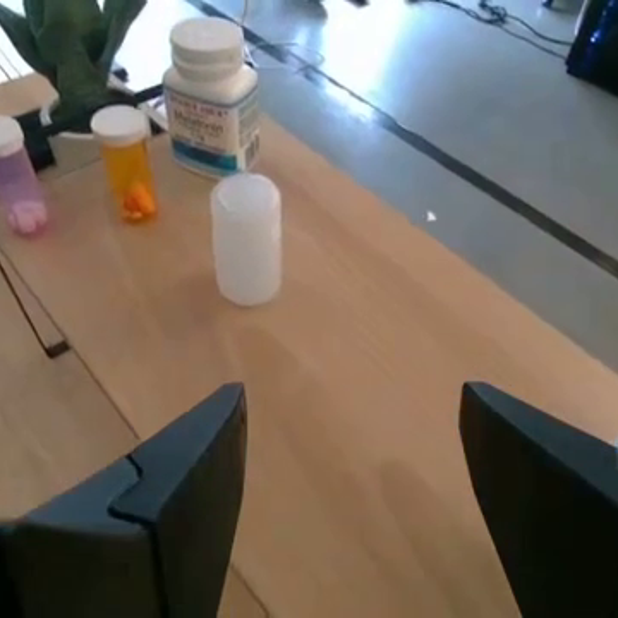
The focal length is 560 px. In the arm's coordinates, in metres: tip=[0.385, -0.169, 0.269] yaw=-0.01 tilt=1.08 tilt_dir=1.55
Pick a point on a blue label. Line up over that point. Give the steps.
Blue label: pixel (208, 98)
Where the gripper would land: (327, 586)
Error right in the picture ≈ -0.065 m
Error up in the picture ≈ 0.229 m
Picture right, in the arm's axes = (cos(yaw), sin(yaw)) = (cos(-0.01), sin(-0.01)) = (1.000, -0.010)
Picture up, in the arm's axes = (-sin(yaw), cos(yaw)) = (0.010, 1.000)
Move = error right × picture right + error up × picture up = -0.065 × (1.000, -0.010) + 0.229 × (0.010, 1.000) = (-0.063, 0.230) m
Target = tip + move = (0.385, -0.169) + (-0.063, 0.230) = (0.322, 0.061) m
Length of the move = √((-0.063)² + 0.230²) = 0.238 m
Already lined up (within 0.02 m)? 0.238 ≥ 0.02, so no
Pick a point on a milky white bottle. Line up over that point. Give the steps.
Milky white bottle: pixel (248, 242)
Where the gripper would land: (327, 586)
Error right in the picture ≈ -0.037 m
Error up in the picture ≈ 0.133 m
Picture right, in the arm's axes = (cos(yaw), sin(yaw)) = (cos(-0.01), sin(-0.01)) = (1.000, -0.010)
Picture up, in the arm's axes = (-sin(yaw), cos(yaw)) = (0.010, 1.000)
Move = error right × picture right + error up × picture up = -0.037 × (1.000, -0.010) + 0.133 × (0.010, 1.000) = (-0.036, 0.133) m
Target = tip + move = (0.385, -0.169) + (-0.036, 0.133) = (0.349, -0.036) m
Length of the move = √((-0.036)² + 0.133²) = 0.138 m
Already lined up (within 0.02 m)? 0.138 ≥ 0.02, so no
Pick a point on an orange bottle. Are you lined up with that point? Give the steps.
Orange bottle: pixel (122, 160)
Where the gripper would land: (327, 586)
Error right in the picture ≈ -0.107 m
Error up in the picture ≈ 0.190 m
Picture right, in the arm's axes = (cos(yaw), sin(yaw)) = (cos(-0.01), sin(-0.01)) = (1.000, -0.010)
Picture up, in the arm's axes = (-sin(yaw), cos(yaw)) = (0.010, 1.000)
Move = error right × picture right + error up × picture up = -0.107 × (1.000, -0.010) + 0.190 × (0.010, 1.000) = (-0.105, 0.191) m
Target = tip + move = (0.385, -0.169) + (-0.105, 0.191) = (0.280, 0.022) m
Length of the move = √((-0.105)² + 0.191²) = 0.218 m
Lined up (within 0.02 m)? 0.218 ≥ 0.02, so no
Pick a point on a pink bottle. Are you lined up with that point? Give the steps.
Pink bottle: pixel (2, 169)
Where the gripper would land: (327, 586)
Error right in the picture ≈ -0.163 m
Error up in the picture ≈ 0.174 m
Picture right, in the arm's axes = (cos(yaw), sin(yaw)) = (cos(-0.01), sin(-0.01)) = (1.000, -0.010)
Picture up, in the arm's axes = (-sin(yaw), cos(yaw)) = (0.010, 1.000)
Move = error right × picture right + error up × picture up = -0.163 × (1.000, -0.010) + 0.174 × (0.010, 1.000) = (-0.161, 0.176) m
Target = tip + move = (0.385, -0.169) + (-0.161, 0.176) = (0.224, 0.007) m
Length of the move = √((-0.161)² + 0.176²) = 0.239 m
Lined up (within 0.02 m)? 0.239 ≥ 0.02, so no
